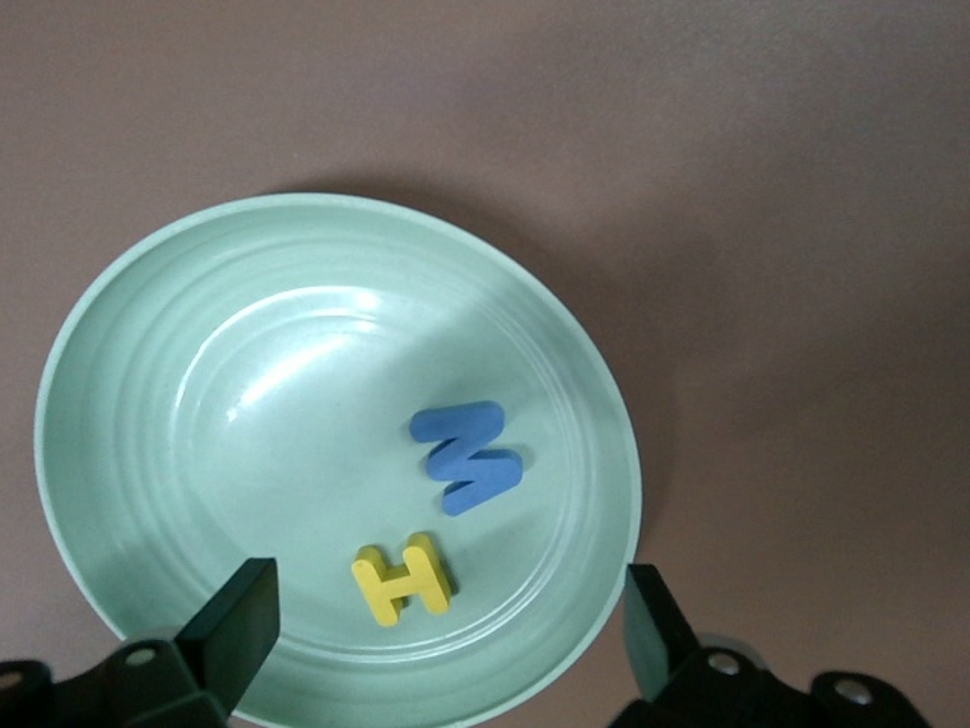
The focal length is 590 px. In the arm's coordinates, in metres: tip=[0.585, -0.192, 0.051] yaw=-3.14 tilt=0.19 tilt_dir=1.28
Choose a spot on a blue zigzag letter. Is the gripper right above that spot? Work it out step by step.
Blue zigzag letter: at (482, 473)
Spot straight below the gripper: (467, 510)
Offset right in the image: about 0.006 m
Offset up in the image: about 0.014 m
Image right, in the arm's axes = (cos(yaw), sin(yaw)) = (cos(-3.14), sin(-3.14)) = (-1.000, -0.002)
Image up, in the arm's axes = (-sin(yaw), cos(yaw)) = (0.002, -1.000)
Move = offset right * image right + offset up * image up = 0.006 * (-1.000, -0.002) + 0.014 * (0.002, -1.000) = (-0.006, -0.014) m
New position = tip + move = (0.585, -0.192) + (-0.006, -0.014) = (0.579, -0.206) m
Length of the move = sqrt((-0.006)^2 + (-0.014)^2) = 0.015 m
Lined up (within 0.02 m)? 0.015 < 0.02, so yes
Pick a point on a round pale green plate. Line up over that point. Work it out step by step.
Round pale green plate: at (240, 372)
Spot straight below the gripper: (467, 510)
Offset right in the image: about -0.079 m
Offset up in the image: about 0.049 m
Image right, in the arm's axes = (cos(yaw), sin(yaw)) = (cos(-3.14), sin(-3.14)) = (-1.000, -0.002)
Image up, in the arm's axes = (-sin(yaw), cos(yaw)) = (0.002, -1.000)
Move = offset right * image right + offset up * image up = -0.079 * (-1.000, -0.002) + 0.049 * (0.002, -1.000) = (0.079, -0.049) m
New position = tip + move = (0.585, -0.192) + (0.079, -0.049) = (0.664, -0.241) m
Length of the move = sqrt(0.079^2 + (-0.049)^2) = 0.093 m
Lined up before the move (within 0.02 m)? 0.093 >= 0.02, so no
